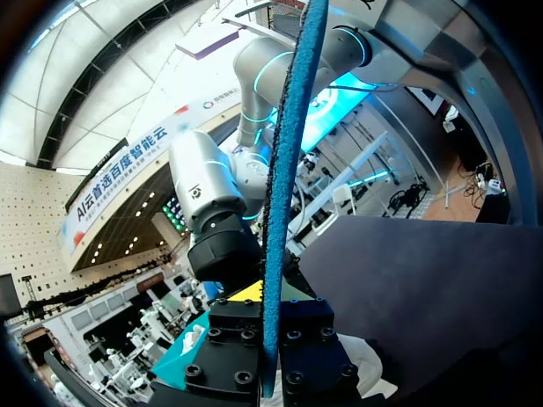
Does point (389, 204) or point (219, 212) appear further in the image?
point (389, 204)

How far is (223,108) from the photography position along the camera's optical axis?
20.610 feet

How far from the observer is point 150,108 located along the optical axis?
5284 millimetres

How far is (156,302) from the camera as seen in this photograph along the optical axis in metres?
4.605

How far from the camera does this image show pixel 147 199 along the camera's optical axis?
21.221 feet

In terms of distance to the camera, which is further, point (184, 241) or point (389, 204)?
point (184, 241)

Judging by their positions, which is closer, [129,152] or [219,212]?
[219,212]

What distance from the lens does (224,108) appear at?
247.84 inches

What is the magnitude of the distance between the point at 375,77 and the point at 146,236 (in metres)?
8.861

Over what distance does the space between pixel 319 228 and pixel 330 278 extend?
2535mm

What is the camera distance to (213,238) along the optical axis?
170 millimetres

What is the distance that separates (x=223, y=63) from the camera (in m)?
5.065

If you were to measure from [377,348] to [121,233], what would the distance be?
29.173 ft

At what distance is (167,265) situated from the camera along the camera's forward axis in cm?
678.7

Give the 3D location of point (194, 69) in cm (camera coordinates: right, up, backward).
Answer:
(-267.6, 468.2, -482.6)

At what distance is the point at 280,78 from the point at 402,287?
1.423 feet

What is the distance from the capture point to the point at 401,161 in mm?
2139

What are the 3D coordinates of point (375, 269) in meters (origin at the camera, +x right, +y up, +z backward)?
(0.240, -0.150, -0.362)

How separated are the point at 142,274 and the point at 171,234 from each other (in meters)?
2.294

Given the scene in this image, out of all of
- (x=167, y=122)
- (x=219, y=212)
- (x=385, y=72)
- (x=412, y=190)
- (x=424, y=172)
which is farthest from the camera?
(x=167, y=122)

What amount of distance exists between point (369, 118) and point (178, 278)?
27.727ft

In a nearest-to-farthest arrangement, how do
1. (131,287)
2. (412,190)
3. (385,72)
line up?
(385,72) → (412,190) → (131,287)

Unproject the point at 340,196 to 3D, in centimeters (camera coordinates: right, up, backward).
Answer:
(68.5, 7.4, -177.5)
